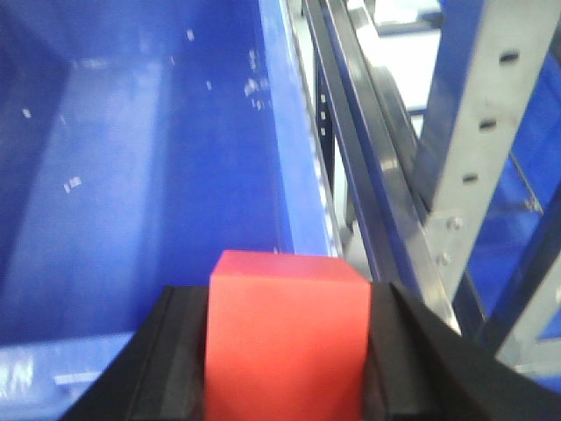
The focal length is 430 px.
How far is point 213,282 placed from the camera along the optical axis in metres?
0.088

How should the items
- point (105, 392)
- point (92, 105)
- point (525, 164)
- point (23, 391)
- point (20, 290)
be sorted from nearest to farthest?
point (105, 392), point (23, 391), point (20, 290), point (92, 105), point (525, 164)

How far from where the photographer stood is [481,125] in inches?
11.70

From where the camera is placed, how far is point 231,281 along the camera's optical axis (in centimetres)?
8.9

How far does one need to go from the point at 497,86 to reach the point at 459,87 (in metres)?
0.023

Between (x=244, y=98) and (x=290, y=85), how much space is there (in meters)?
0.257

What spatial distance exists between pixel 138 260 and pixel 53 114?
0.241 meters

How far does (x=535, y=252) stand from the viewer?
40.8 cm

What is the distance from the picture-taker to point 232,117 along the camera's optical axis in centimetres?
49.7

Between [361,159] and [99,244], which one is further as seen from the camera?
[361,159]

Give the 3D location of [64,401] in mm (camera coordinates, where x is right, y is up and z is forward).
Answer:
(-87, -82, 175)

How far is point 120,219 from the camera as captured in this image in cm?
41.6

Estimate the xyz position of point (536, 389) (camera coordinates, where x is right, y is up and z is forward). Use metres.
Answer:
(0.040, -0.030, 0.069)

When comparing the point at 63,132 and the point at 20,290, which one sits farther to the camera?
the point at 63,132

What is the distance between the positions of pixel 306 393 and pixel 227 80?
488mm

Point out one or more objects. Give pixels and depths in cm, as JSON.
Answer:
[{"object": "small matte red cube", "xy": [285, 337], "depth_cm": 9.1}, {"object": "large blue plastic bin", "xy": [132, 175], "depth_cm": 44.9}]

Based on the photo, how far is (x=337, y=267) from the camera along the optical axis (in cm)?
11.0

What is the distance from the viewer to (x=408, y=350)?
8.9 cm
